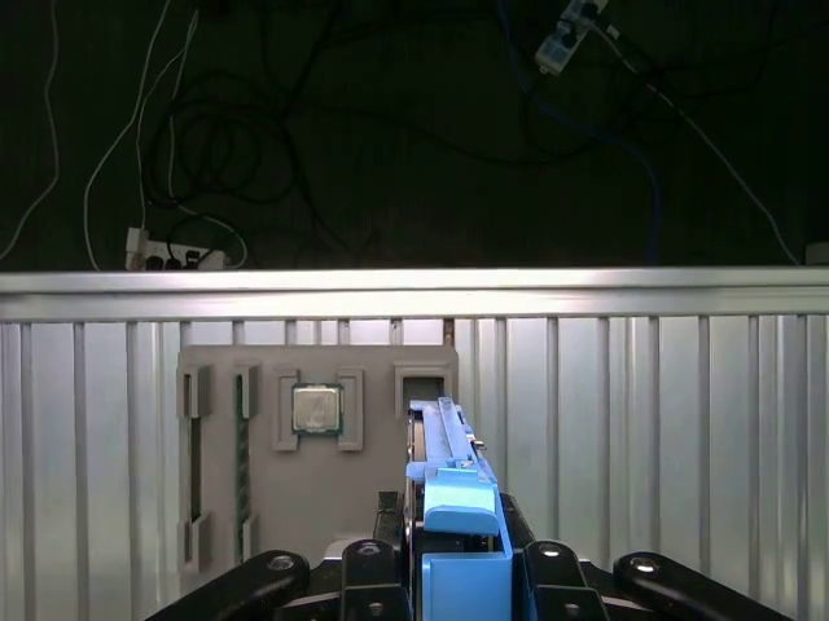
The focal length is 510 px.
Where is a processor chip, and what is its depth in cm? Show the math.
Pixel: (317, 401)
Edges: (293, 409), (341, 409)
Apparent size = 341 - 293 = 48 px
Real size ≈ 3.4 cm
Depth = focal length × real size / apparent size = 510 × 3.4 / 48 = 36.1 cm
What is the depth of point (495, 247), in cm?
123.6
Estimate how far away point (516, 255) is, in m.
1.238
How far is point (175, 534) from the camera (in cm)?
38.7
